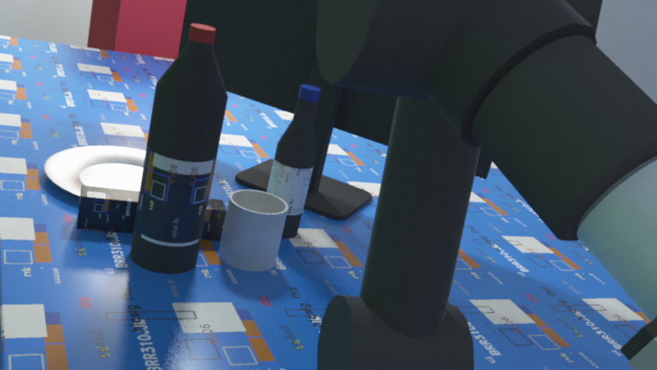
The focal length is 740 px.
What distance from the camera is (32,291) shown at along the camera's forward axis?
0.845 m

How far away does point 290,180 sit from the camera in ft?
3.609

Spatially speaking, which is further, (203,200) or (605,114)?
(203,200)

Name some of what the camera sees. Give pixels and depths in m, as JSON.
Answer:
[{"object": "bottle", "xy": [295, 159], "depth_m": 1.089}, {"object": "mug", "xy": [252, 230], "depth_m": 0.990}]

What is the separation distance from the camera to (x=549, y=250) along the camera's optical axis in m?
1.350

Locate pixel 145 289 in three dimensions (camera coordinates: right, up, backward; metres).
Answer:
(-0.222, -0.127, -0.905)

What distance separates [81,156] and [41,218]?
0.231 meters

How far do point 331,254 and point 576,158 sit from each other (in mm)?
815

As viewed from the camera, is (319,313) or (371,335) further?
(319,313)

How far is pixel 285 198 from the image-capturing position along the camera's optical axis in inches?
43.68

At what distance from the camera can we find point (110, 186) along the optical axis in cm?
115.8

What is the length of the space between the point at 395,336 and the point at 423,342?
0.028 metres

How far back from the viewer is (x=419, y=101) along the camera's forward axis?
64.9 cm

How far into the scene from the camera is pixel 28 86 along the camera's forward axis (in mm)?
1543

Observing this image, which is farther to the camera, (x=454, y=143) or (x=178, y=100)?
(x=178, y=100)

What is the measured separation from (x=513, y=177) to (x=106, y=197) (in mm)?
763

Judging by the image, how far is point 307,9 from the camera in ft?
4.146

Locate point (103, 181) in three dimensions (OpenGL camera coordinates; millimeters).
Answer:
(-354, 5, -1168)
